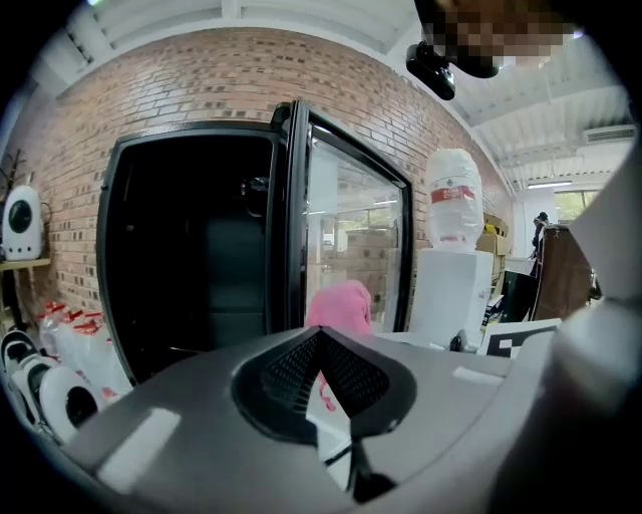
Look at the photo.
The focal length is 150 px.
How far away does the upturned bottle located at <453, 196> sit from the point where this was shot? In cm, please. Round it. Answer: about 48 cm
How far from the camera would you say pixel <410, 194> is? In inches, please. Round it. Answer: about 15 in
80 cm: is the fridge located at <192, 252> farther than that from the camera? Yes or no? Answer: no
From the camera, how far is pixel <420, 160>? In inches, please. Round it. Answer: about 33 in
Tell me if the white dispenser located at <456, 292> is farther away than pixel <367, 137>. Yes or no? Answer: no
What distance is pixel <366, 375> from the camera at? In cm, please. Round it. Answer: about 6 cm
